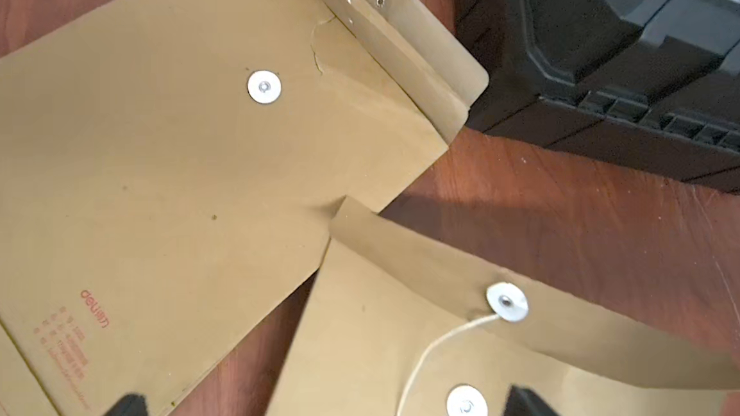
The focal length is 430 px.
If the goal is to get the black toolbox seen at (680, 24) nearer the photo's vertical midline, should I tap its right or left side? Format: JSON
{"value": "right"}
Placing a thin print of this photo face up on a lightbox and looking down, which side would the brown kraft-paper file bag seen at (77, 218) appear on: left or right? Format: JSON
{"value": "left"}
